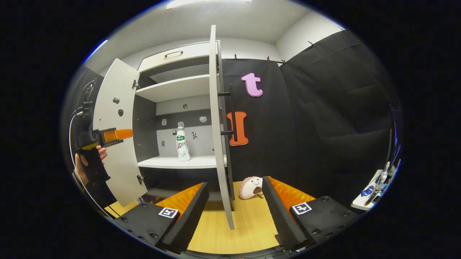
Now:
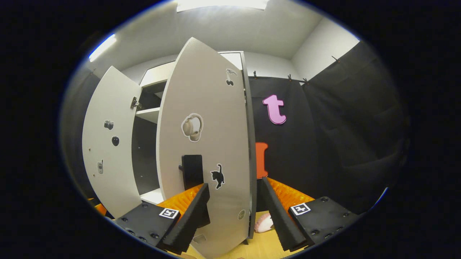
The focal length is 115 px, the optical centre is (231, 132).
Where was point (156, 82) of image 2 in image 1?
[150, 68]
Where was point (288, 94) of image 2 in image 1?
[266, 73]
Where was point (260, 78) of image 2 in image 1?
[240, 60]
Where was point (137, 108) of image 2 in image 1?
[136, 88]
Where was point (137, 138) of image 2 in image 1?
[136, 112]
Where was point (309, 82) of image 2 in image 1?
[287, 63]
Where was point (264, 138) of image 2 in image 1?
[243, 108]
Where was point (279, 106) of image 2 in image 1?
[256, 82]
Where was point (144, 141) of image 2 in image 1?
[142, 115]
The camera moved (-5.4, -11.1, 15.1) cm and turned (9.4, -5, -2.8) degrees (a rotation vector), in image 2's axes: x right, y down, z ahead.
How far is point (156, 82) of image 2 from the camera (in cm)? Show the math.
In image 1: (150, 68)
Lens distortion: too large to triangulate
Depth ≈ 42.3 cm
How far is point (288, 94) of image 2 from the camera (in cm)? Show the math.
In image 1: (266, 73)
Lens distortion: too large to triangulate
Depth ≈ 94.8 cm
